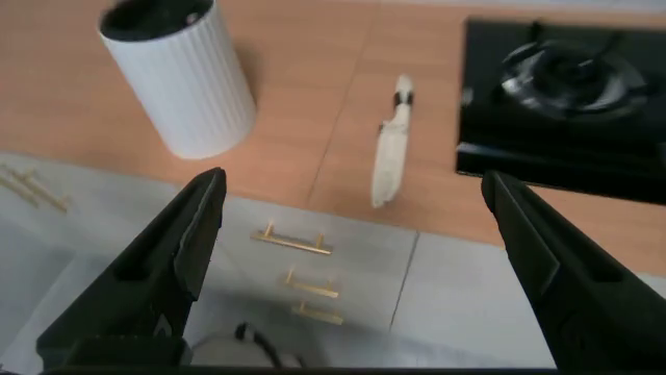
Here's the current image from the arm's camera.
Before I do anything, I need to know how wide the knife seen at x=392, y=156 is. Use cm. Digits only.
4.3
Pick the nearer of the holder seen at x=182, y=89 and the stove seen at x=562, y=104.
holder
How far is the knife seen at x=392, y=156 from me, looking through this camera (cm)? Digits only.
48.5
